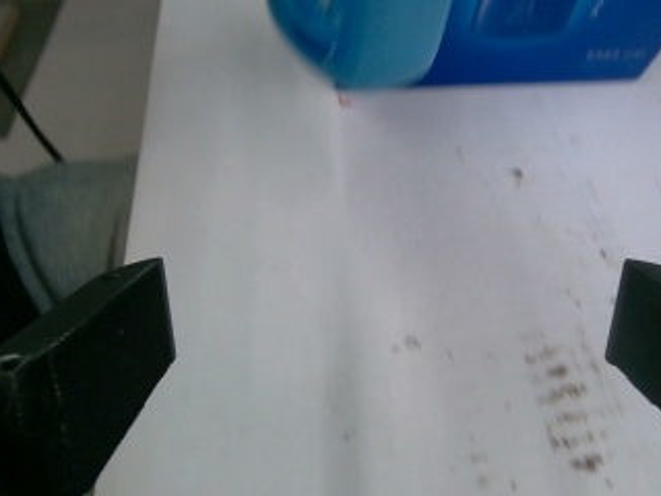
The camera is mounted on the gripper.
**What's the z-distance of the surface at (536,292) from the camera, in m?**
It's about 0.263 m away.

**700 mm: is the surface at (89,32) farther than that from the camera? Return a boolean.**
True

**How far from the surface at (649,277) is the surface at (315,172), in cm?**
About 24.2 cm.

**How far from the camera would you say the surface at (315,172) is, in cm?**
Somewhere near 30.6 cm.

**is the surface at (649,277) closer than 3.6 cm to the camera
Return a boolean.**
False

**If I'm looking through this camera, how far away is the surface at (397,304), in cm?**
It's about 25.9 cm away.

